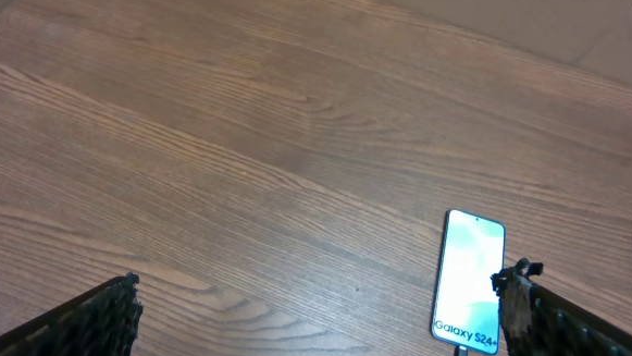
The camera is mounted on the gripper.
> To line the hand up with the phone, how far left or right, and how far up or down?
(A) left: 0.18 m, up: 0.24 m
(B) left: 0.18 m, down: 0.24 m
(C) right: 0.18 m, down: 0.24 m
(D) right: 0.18 m, up: 0.24 m
(C)
> By how much should the gripper move forward to bring its tips level with the phone?
(A) 0.23 m
(B) 0.34 m
(A)
